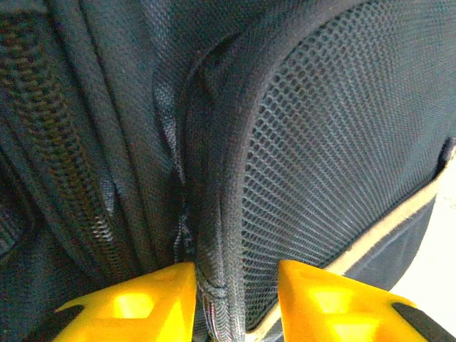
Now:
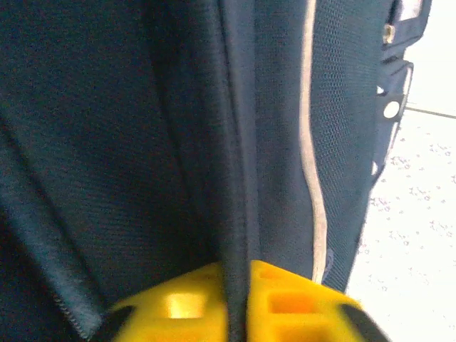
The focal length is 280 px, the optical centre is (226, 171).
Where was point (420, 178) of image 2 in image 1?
out of view
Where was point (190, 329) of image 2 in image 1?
on the gripper
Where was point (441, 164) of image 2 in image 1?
out of view
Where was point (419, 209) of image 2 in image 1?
out of view
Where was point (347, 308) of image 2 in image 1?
on the gripper
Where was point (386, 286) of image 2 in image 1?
[433, 259]
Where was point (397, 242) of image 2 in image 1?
[445, 206]
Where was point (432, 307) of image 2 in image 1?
out of view
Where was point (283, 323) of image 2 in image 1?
on the gripper
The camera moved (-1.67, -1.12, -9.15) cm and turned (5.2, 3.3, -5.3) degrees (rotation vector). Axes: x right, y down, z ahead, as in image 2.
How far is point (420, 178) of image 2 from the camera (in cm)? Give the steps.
In image 1: out of view, so can't triangulate
Depth by eye ≈ 61.6 cm
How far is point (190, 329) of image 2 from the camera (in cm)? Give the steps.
In image 1: it moves with the camera, so can't triangulate
Depth by eye ≈ 5.9 cm
